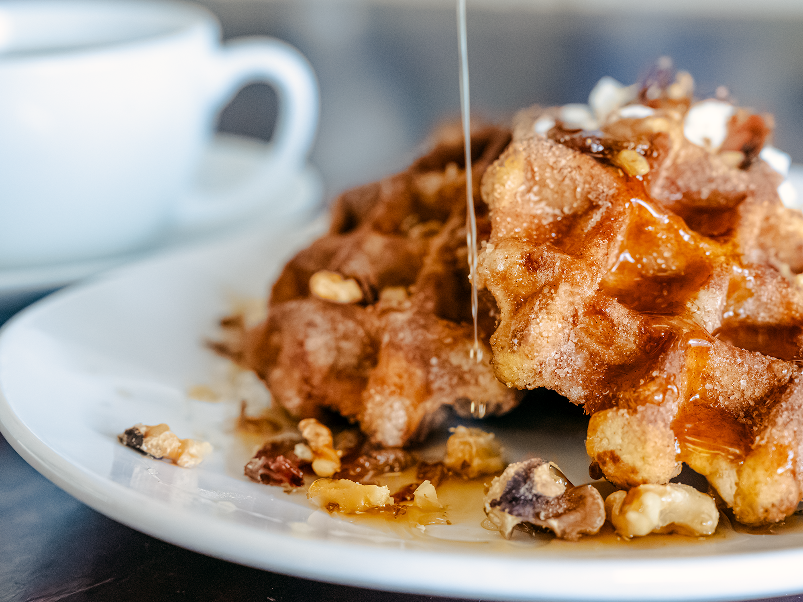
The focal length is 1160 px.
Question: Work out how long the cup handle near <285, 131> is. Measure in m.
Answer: 0.055 m.

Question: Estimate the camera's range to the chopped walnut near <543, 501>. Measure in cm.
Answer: 19.1 cm.

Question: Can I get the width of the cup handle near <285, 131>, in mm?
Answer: 31 mm.

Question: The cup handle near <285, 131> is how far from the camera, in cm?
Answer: 34.9 cm.

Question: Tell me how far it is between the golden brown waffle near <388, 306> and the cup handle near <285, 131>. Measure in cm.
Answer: 13.4 cm.

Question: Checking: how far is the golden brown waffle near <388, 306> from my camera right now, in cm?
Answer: 23.0 cm.

